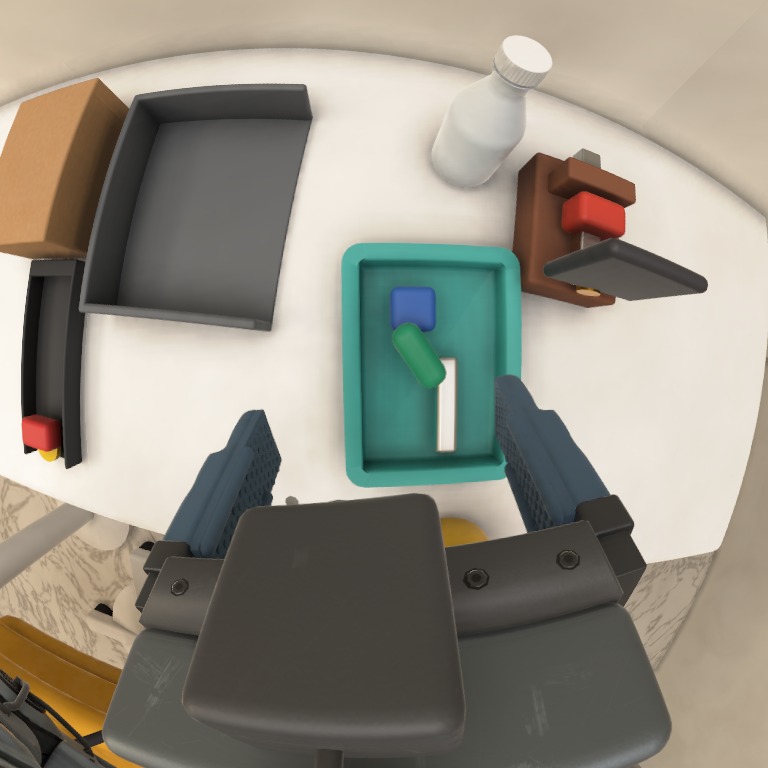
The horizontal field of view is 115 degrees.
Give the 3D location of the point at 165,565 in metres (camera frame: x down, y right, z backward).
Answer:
(0.042, -0.050, -0.071)

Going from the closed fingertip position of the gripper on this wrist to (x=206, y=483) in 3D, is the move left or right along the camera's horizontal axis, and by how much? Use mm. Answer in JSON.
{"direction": "left", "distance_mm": 57}

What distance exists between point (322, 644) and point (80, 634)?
2557 mm

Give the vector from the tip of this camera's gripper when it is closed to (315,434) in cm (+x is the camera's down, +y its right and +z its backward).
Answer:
(2.8, -5.9, -17.0)

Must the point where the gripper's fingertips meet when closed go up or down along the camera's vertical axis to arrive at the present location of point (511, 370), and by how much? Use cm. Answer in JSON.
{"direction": "up", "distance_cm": 2.7}

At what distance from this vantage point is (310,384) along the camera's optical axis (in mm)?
322

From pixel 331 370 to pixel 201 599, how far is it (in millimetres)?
265

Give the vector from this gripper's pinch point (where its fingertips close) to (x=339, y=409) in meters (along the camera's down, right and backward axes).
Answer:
(0.006, -0.037, -0.169)

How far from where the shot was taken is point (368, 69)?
0.290 m

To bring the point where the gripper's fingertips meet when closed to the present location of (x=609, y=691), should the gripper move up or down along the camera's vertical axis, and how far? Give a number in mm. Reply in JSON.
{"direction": "down", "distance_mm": 29}

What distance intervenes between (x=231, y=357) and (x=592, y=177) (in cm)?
33.4

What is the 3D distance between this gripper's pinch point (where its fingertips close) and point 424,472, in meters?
0.163

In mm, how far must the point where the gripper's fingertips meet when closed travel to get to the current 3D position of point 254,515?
105

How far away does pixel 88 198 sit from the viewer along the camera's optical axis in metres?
0.247

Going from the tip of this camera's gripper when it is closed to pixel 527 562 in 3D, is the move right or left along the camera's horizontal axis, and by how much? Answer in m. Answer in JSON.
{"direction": "right", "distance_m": 0.028}

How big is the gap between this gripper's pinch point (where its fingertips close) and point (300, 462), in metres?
0.194

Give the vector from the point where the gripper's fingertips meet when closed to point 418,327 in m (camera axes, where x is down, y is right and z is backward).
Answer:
(-0.056, 0.026, -0.113)

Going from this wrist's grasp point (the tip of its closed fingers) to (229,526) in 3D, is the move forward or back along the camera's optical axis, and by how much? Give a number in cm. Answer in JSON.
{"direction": "back", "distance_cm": 4.9}

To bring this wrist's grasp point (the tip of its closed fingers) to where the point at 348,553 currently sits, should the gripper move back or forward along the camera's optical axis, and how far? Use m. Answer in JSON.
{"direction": "back", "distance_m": 0.112}

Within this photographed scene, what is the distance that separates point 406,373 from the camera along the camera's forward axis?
322mm
